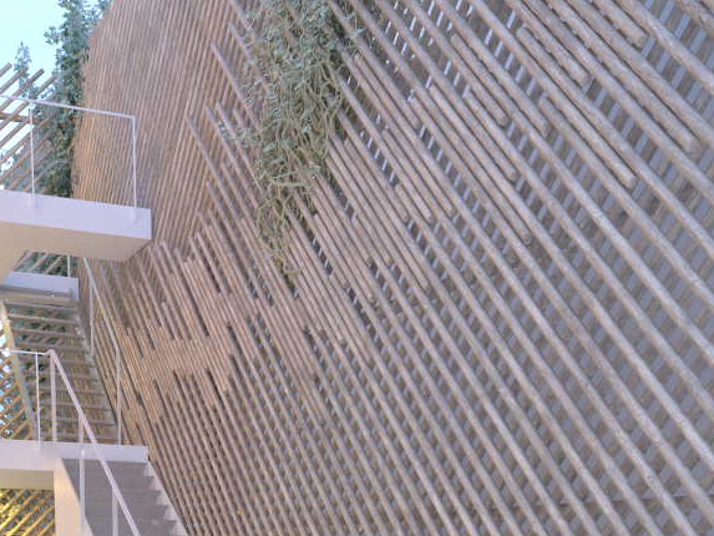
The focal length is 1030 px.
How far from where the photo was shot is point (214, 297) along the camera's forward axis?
5.48 metres

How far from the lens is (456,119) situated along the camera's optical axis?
3.77 metres

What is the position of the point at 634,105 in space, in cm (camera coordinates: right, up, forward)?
(70, 37, 304)

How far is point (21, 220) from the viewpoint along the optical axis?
6.30 m

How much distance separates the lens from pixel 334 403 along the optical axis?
425 cm

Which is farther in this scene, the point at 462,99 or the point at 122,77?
the point at 122,77

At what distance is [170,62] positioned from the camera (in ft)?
21.4

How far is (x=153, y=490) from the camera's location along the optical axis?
231 inches

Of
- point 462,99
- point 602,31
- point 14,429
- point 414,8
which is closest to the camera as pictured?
point 602,31

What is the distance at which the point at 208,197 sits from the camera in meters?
5.89

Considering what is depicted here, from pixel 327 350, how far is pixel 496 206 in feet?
3.68

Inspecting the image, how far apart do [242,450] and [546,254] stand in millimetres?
2288

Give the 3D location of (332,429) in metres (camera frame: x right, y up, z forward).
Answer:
(-0.10, -0.60, 4.23)

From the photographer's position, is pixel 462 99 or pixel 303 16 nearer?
pixel 462 99

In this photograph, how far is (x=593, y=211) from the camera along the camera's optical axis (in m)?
3.09

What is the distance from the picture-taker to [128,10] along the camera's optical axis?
7328 mm

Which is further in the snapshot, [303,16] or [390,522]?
[303,16]

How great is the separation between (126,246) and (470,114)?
3450 millimetres

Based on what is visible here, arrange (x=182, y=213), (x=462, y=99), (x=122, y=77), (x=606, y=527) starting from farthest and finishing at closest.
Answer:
(x=122, y=77), (x=182, y=213), (x=462, y=99), (x=606, y=527)

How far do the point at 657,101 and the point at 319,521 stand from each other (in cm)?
203

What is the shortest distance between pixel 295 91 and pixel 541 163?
167cm

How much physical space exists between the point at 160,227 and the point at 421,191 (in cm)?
295

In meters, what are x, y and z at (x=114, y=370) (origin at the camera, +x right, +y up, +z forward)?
(-1.57, -0.61, 6.98)
